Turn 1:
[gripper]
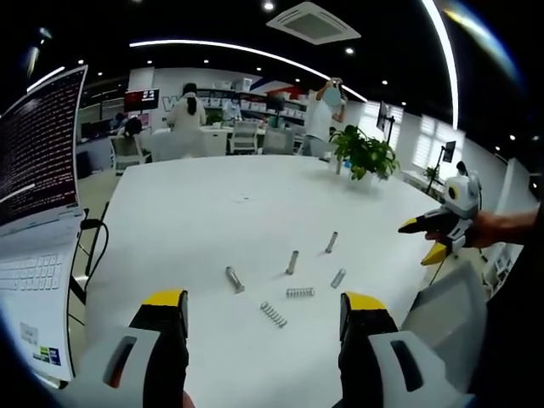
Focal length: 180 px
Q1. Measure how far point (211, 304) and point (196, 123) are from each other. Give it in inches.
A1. 98.7

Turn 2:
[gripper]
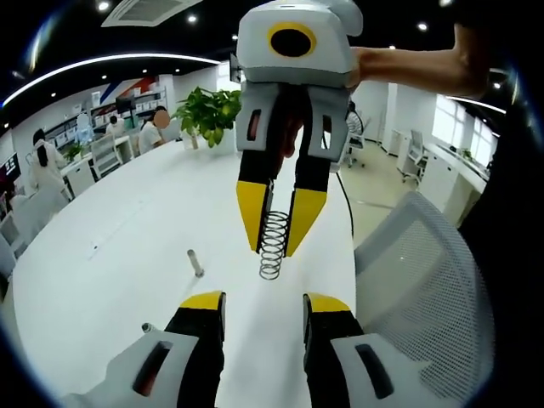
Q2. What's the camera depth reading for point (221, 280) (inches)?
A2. 10.8

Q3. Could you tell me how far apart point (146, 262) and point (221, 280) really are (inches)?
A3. 6.5

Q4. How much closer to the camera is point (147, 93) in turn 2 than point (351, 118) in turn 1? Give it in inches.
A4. 61.6

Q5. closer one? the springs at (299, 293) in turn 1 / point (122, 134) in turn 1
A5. springs at (299, 293) in turn 1

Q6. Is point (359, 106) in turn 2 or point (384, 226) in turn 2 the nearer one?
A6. point (384, 226) in turn 2

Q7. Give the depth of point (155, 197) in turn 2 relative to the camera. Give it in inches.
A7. 19.4

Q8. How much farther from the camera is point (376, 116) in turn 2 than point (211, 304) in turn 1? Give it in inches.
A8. 146.1

